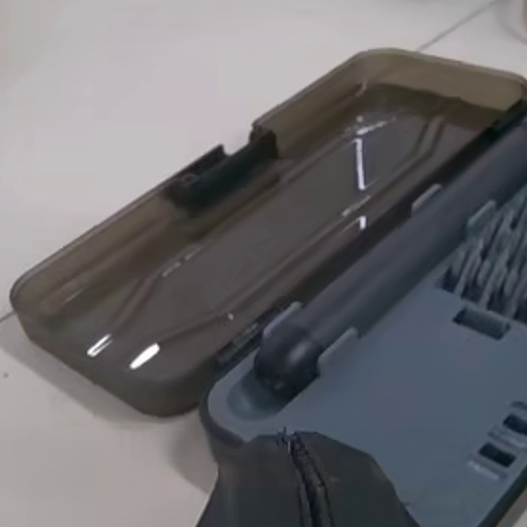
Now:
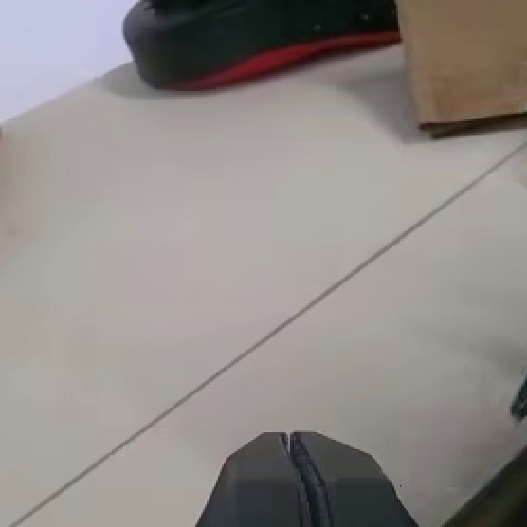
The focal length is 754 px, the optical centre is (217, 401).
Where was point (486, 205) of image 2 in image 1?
[465, 48]
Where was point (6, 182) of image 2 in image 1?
out of view
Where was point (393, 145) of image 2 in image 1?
out of view
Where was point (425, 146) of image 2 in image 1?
out of view
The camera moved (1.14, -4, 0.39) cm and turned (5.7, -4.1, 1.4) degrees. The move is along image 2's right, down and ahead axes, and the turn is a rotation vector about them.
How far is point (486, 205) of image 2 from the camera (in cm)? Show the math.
Match in image 1: (465, 48)
Lens distortion: too large to triangulate
Estimated depth ≈ 33.5 cm
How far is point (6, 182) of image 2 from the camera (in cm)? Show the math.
Match in image 1: out of view, so can't triangulate
Estimated depth ≈ 50.0 cm
